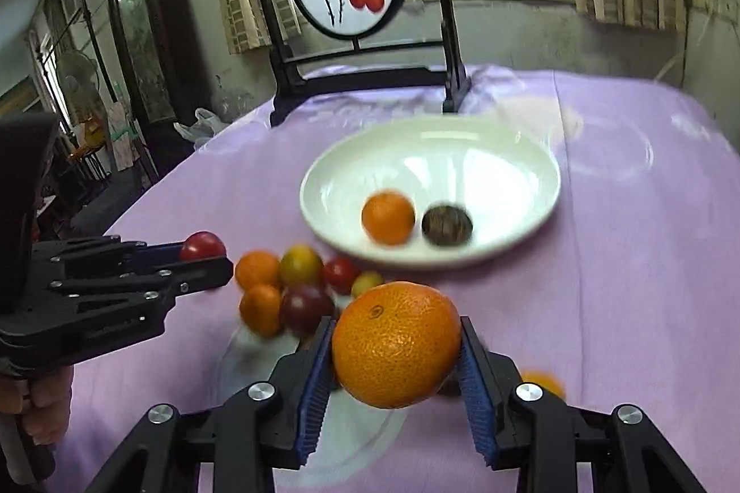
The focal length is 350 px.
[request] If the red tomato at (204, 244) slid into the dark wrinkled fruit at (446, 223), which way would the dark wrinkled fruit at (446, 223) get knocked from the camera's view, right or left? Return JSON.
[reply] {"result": "right"}
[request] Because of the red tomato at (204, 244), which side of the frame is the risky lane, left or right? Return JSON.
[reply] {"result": "left"}
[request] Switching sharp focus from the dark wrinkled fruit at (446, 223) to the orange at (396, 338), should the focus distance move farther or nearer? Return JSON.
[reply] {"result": "nearer"}
